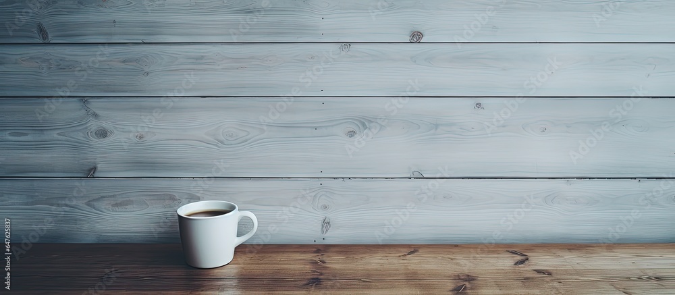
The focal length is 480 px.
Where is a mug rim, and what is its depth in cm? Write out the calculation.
Position in the image: (186, 208)
Opposite edges: (175, 210), (238, 206)
Apparent span = √((238 − 175)² + (210 − 206)²) = 63 px
True span ≈ 8.8 cm
Depth = focal length × true span / apparent span = 480 × 8.8 / 63 = 67.0 cm
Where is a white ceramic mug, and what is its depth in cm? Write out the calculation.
Position in the image: (211, 232)
Opposite edges: (183, 248), (249, 211)
Apparent span = √((249 − 183)² + (248 − 211)²) = 76 px
True span ≈ 10.2 cm
Depth = focal length × true span / apparent span = 480 × 10.2 / 76 = 64.4 cm
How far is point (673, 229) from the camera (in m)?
0.75
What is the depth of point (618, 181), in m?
0.74
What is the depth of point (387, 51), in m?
0.73
